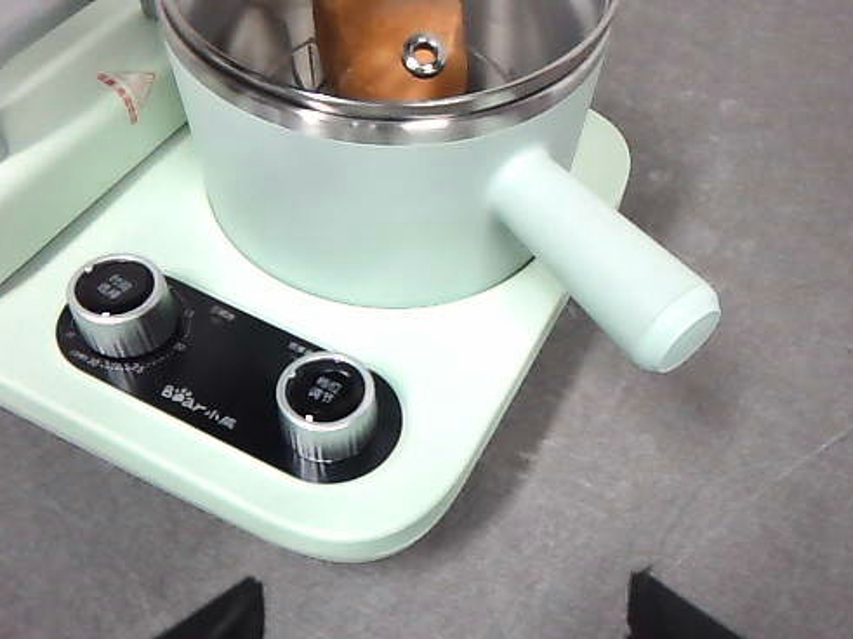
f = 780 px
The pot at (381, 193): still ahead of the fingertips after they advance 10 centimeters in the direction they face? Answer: Yes.
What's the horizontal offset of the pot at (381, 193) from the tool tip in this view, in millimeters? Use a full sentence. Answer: In the left-right direction, the pot at (381, 193) is displaced from the claw by 22 millimeters to the left.
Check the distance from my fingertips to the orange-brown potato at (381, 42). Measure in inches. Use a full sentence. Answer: From the end effector fingertips to the orange-brown potato at (381, 42) it is 8.8 inches.
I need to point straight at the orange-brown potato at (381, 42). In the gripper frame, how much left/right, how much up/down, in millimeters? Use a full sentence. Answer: Aligning the claw with the orange-brown potato at (381, 42) in the gripper's frame takes 23 millimeters to the left and 94 millimeters up.
